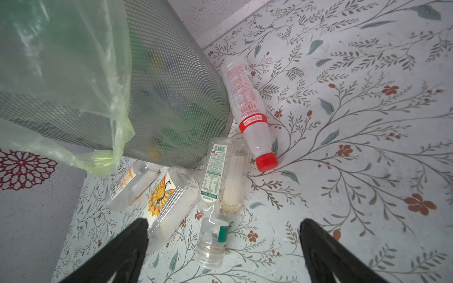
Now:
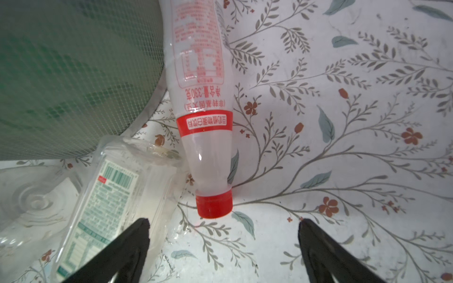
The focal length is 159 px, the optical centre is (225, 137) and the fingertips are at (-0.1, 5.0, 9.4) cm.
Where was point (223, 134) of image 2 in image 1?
[261, 124]
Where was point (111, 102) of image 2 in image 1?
[211, 128]
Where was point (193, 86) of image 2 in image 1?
[243, 107]
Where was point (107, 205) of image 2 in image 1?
[217, 160]
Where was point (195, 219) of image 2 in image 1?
[259, 182]
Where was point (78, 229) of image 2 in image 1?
[206, 173]
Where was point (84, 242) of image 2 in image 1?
[210, 177]
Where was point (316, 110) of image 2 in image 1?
[317, 100]
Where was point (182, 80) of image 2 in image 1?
[238, 107]
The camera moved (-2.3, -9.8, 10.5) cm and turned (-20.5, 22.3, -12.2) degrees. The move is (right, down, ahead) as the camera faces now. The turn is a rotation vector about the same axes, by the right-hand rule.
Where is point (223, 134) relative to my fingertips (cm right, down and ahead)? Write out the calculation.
In image 1: (261, 124)
Lens distortion: small
Without the rotation = (261, 124) rotated by (20.5, -22.3, 12.2) degrees = (207, 65)
Parallax in y = 65 − 134 = -69 px
Pixels from centre = 65 − 137 = -72 px
Depth = (focal length × move down − pixels from centre × move ahead) ÷ parallax = (159 × (-9.8) − (-72) × 10.5) ÷ (-69) = (-1558.2 − (-756)) ÷ (-69) = -802.2 ÷ (-69) = 11.6 cm
Right of the camera = (x − centre x) × depth ÷ focal length = (223 − 225) × 11.6 ÷ 159 = -0.1 cm
Down from the camera = (y − centre y) × depth ÷ focal length = (134 − 137) × 11.6 ÷ 159 = -0.2 cm
From the fingertips = (right, down, depth) − fingertips = (-0.1, -0.2, 11.6) − (-0.1, 5.0, 9.4) = (0.0, -5.2, 2.2) cm
Would the fingertips close on that exact spot? no
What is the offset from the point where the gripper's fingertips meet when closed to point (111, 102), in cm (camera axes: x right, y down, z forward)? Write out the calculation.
In image 1: (211, 128)
Lens distortion: small
Without the rotation = (211, 128) rotated by (20.5, -22.3, 12.2) degrees = (147, 50)
Parallax in y = 50 − 102 = -52 px
Pixels from centre = 50 − 137 = -87 px
Depth = (focal length × move down − pixels from centre × move ahead) ÷ parallax = (159 × (-9.8) − (-87) × 10.5) ÷ (-52) = (-1558.2 − (-913.5)) ÷ (-52) = -644.7 ÷ (-52) = 12.4 cm
Right of the camera = (x − centre x) × depth ÷ focal length = (111 − 225) × 12.4 ÷ 159 = -8.9 cm
Down from the camera = (y − centre y) × depth ÷ focal length = (102 − 137) × 12.4 ÷ 159 = -2.7 cm
From the fingertips = (right, down, depth) − fingertips = (-8.9, -2.7, 12.4) − (-0.1, 5.0, 9.4) = (-8.8, -7.7, 3.0) cm
Would the fingertips close on that exact spot? no
